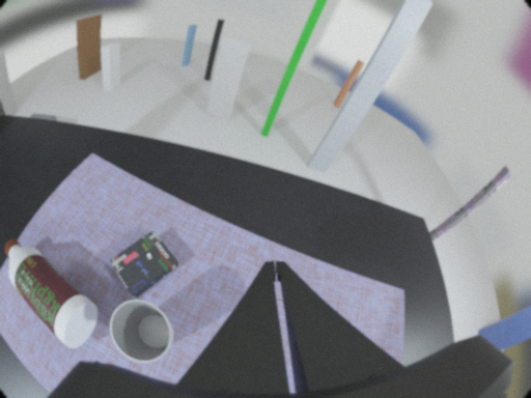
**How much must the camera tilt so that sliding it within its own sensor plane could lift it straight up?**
approx. 48°

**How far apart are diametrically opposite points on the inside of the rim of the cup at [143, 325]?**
approx. 5.4 cm

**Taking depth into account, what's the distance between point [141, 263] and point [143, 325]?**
approx. 7.7 cm

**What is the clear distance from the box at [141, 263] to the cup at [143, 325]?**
approx. 2.2 cm

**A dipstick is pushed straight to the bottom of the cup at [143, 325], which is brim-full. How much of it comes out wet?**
approx. 7.3 cm

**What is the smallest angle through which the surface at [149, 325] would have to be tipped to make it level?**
approx. 0°

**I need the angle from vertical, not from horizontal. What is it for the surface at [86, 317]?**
approx. 0°

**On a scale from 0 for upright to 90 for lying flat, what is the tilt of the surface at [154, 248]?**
approx. 90°

